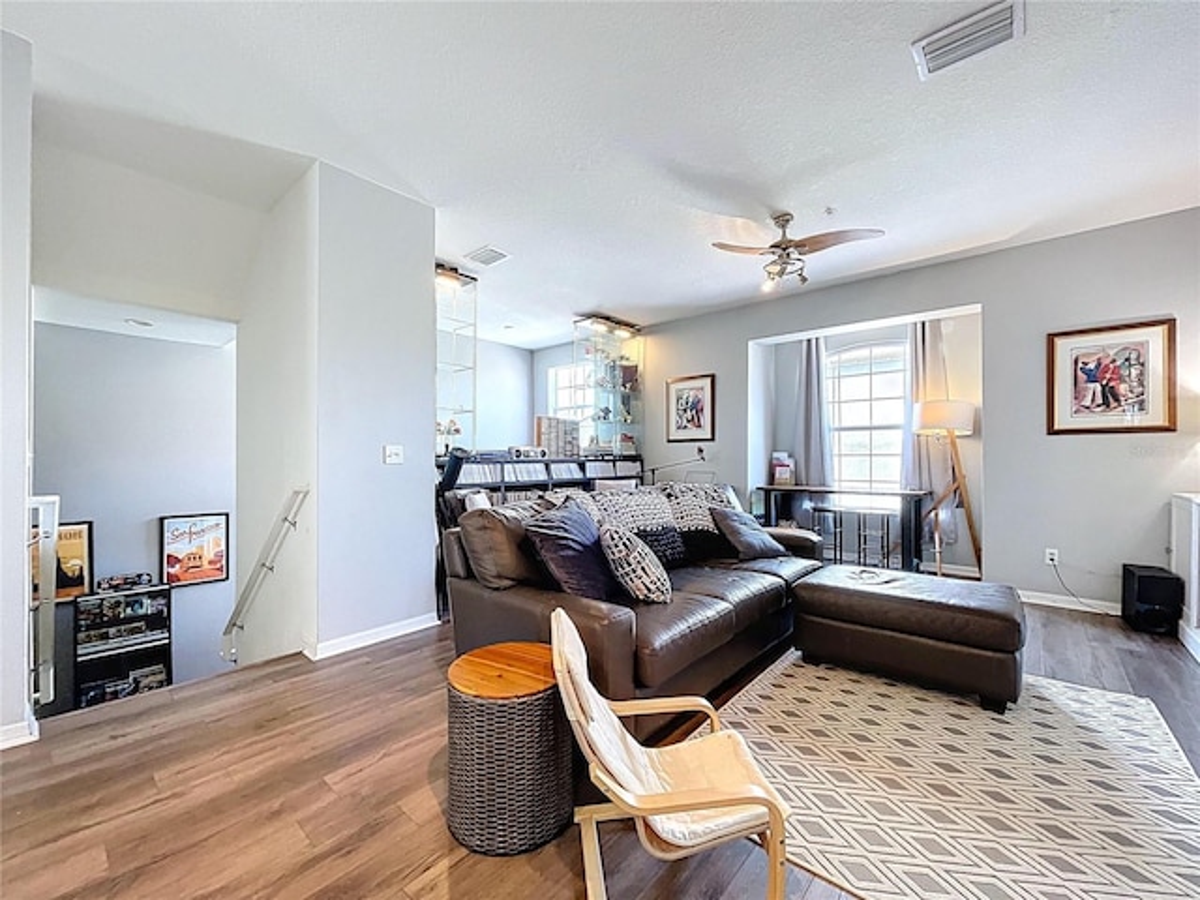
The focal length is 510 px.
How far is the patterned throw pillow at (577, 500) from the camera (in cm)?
286.5
